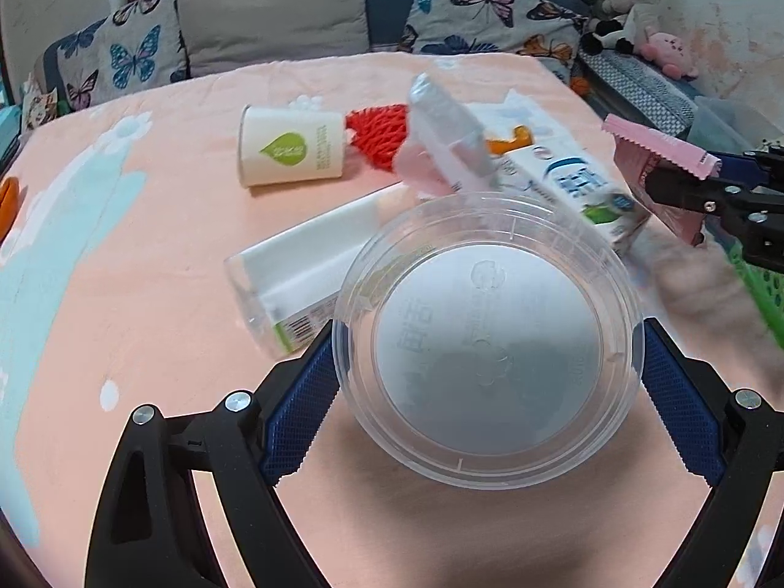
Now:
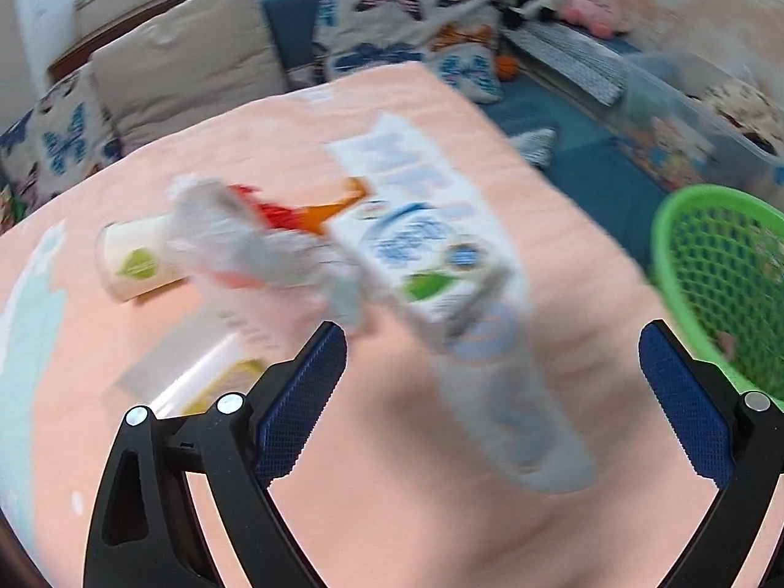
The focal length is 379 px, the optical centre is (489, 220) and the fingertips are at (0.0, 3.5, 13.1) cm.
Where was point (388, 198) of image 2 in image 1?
[551, 148]
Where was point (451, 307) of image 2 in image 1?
[620, 234]
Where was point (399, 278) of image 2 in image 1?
[581, 205]
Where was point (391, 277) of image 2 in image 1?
[575, 204]
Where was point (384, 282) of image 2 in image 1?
[570, 206]
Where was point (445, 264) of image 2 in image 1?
[611, 204]
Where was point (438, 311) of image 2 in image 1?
[613, 234]
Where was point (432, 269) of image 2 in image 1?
[603, 205]
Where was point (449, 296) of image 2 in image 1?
[618, 226]
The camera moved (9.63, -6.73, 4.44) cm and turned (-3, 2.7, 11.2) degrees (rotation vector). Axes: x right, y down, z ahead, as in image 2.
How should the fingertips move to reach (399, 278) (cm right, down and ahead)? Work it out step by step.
In image 1: (581, 205)
Lens distortion: small
With the camera's turn undone = (581, 205) rotated by (3, -2.7, -11.2) degrees = (556, 170)
Shift in x = 556 - 399 = 157 px
Pixels from centre = 556 - 489 = 67 px
Depth = (focal length * move right - pixels from centre * move ahead) / shift = (379 * 9.63 - 67 * 4.44) / 157 = (3649.77 - 297.48) / 157 = 3352.29 / 157 = 21.4 cm
Right of the camera ~ -5.2 cm
Down from the camera ~ 3.4 cm
From the fingertips = (right, down, depth) - fingertips = (-5.2, 3.4, 21.4) - (0.0, 3.5, 13.1) = (-5.2, -0.1, 8.3) cm
If I closed now, would that point be between the fingertips? no
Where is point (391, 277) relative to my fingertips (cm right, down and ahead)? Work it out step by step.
In image 1: (575, 204)
Lens distortion: small
With the camera's turn undone = (575, 204) rotated by (3, -2.7, -11.2) degrees = (550, 170)
Shift in x = 550 - 391 = 159 px
Pixels from centre = 550 - 489 = 61 px
Depth = (focal length * move right - pixels from centre * move ahead) / shift = (379 * 9.63 - 61 * 4.44) / 159 = (3649.77 - 270.84) / 159 = 3378.93 / 159 = 21.3 cm
Right of the camera ~ -5.7 cm
Down from the camera ~ 3.3 cm
From the fingertips = (right, down, depth) - fingertips = (-5.7, 3.3, 21.3) - (0.0, 3.5, 13.1) = (-5.7, -0.2, 8.2) cm
If I closed now, would that point be between the fingertips? no
